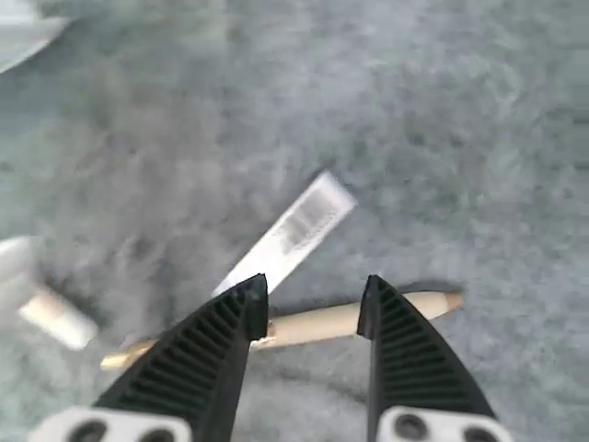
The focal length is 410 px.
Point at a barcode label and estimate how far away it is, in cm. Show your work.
Pixel: (324, 204)
Opposite edges: (268, 231), (300, 262)
Size in the image = √((300 − 268)² + (262 − 231)²) = 45 px
Physical size ≈ 1.7 cm
Depth = focal length × physical size / size in the image = 410 × 1.7 / 45 = 15.5 cm
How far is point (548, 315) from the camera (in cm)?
14.8
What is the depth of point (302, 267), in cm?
16.1
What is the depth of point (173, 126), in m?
0.160
